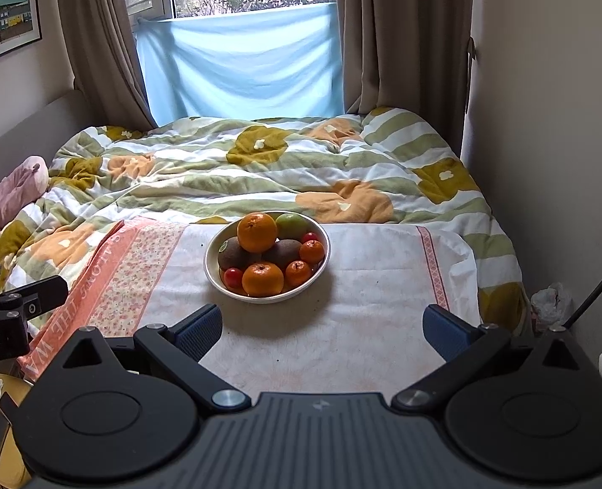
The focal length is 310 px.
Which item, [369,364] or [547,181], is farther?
[547,181]

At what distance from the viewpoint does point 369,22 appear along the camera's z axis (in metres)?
1.04

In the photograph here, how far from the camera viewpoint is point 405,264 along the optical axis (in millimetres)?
490

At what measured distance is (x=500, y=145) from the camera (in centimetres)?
103.0

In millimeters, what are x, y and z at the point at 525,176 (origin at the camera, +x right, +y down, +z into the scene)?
(780, -231, 874)

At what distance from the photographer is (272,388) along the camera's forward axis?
0.35 metres

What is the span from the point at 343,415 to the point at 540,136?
1097 millimetres

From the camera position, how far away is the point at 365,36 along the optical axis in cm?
108.4

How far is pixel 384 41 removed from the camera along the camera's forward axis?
1.08 meters

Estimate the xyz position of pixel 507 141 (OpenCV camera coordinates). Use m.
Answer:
(0.785, -0.391, 0.963)

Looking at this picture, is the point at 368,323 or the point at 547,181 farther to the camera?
the point at 547,181

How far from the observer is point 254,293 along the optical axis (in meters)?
0.43

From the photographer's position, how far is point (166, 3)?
4.047 feet

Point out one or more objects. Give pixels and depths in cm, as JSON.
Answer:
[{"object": "bowl", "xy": [214, 277], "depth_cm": 46.6}, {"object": "white cloth", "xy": [358, 311], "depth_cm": 43.2}, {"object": "large orange", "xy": [256, 231], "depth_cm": 45.3}]

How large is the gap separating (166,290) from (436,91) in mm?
1422

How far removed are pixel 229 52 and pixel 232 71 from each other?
112 millimetres

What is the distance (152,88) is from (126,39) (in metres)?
0.38

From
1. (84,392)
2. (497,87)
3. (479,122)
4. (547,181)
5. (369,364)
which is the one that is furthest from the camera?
(479,122)
